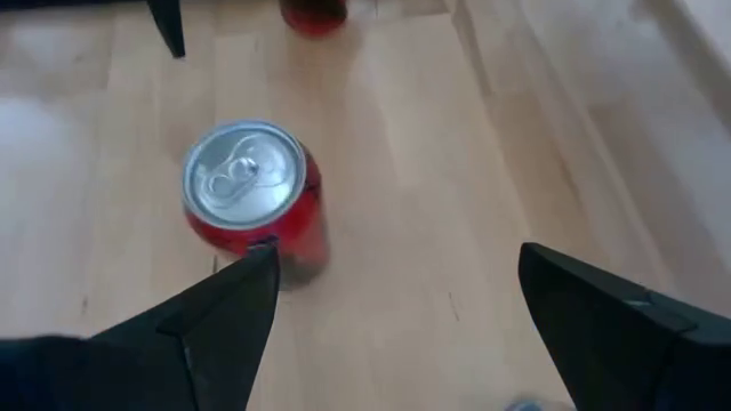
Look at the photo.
<question>Along the approach direction, how far must the gripper still advance to reach the canned beverage located at (252, 180)?</question>
<answer>about 6.0 centimetres</answer>
<question>How far must I translate sideways so my jaws align with the canned beverage located at (252, 180)?</question>
<answer>left 5.9 centimetres</answer>
